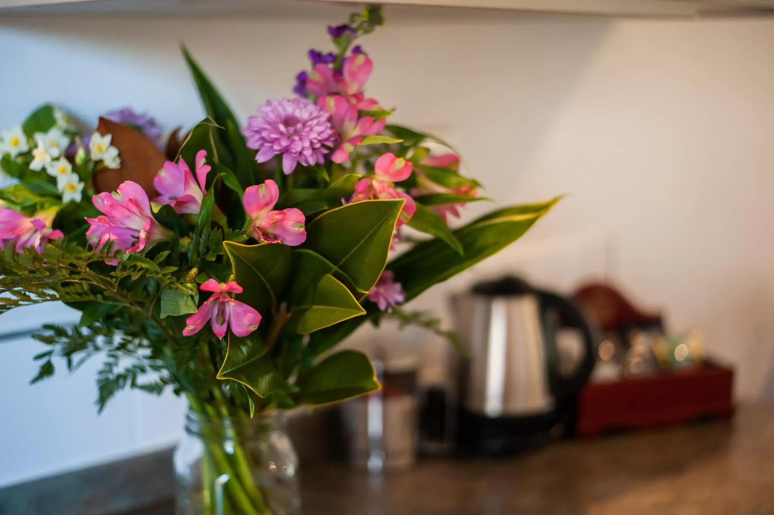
Query: Please work out how wide the stainless steel electric kettle at (515, 366) is.
(A) 0.17 m
(B) 0.04 m
(C) 0.08 m
Result: (A)
Query: Tell me the distance from the camera to the red wooden tray at (655, 400).
(A) 0.91 m
(B) 1.54 m
Result: (B)
Query: What's the distance to the kettle handle at (551, 343) from the camera position?
(A) 3.16 m
(B) 1.49 m
(C) 0.70 m
Result: (B)
Query: distance camera the kettle lid at (503, 287)
(A) 1.45 m
(B) 2.23 m
Result: (A)
